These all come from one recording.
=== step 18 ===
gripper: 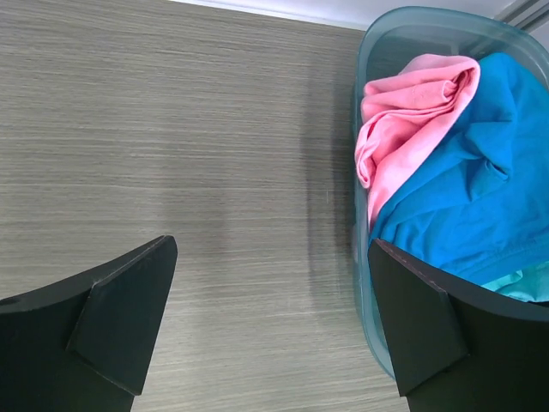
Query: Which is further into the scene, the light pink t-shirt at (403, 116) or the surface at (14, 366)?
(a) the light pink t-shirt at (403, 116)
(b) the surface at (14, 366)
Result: a
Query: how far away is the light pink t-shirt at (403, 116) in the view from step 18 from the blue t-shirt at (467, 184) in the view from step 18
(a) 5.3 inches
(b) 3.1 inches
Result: b
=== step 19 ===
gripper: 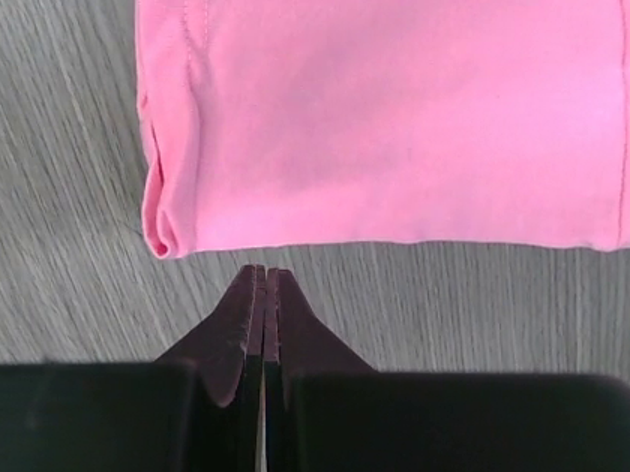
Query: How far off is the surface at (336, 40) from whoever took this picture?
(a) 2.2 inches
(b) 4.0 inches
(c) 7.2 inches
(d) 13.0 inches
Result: c
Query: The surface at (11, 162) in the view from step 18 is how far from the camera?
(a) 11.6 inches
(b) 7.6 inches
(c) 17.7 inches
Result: a
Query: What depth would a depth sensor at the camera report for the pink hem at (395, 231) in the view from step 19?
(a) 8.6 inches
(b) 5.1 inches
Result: a
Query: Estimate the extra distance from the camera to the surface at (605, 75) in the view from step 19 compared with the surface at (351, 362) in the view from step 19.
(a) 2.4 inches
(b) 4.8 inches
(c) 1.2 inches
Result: b
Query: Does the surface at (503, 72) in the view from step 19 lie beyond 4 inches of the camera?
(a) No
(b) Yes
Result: b
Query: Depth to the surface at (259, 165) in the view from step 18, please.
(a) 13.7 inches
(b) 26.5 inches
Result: a
